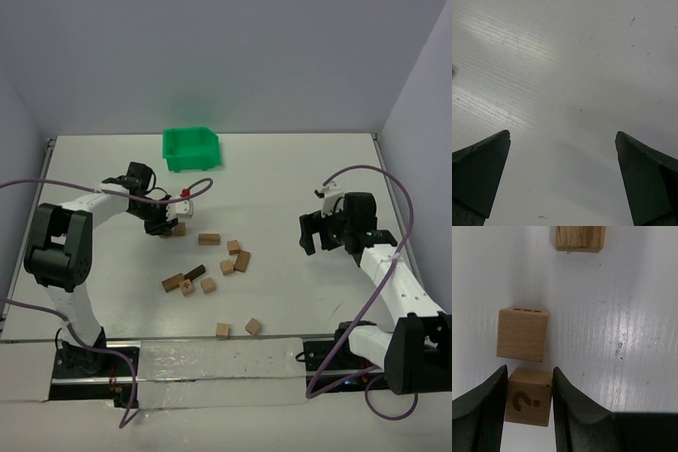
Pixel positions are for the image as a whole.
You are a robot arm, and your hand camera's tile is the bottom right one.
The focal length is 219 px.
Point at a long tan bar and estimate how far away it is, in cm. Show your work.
Location: (580, 230)
Opposite edges: (556, 229), (605, 231)
Span in the image = sqrt((605 - 556)^2 + (231 - 229)^2) = 49 px
Real span: about 2.9 cm
Distance = focal length * real span / span in the image = 219 * 2.9 / 49 = 13.0 cm
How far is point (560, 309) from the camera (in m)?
0.156
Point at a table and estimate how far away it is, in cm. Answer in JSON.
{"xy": [651, 339], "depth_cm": 15.5}
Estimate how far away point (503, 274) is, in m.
0.154
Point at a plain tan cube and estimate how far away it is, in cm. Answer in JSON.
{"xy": [522, 334], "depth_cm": 13.5}
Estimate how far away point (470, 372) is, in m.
0.174
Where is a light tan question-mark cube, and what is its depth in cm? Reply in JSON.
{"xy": [527, 403], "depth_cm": 13.5}
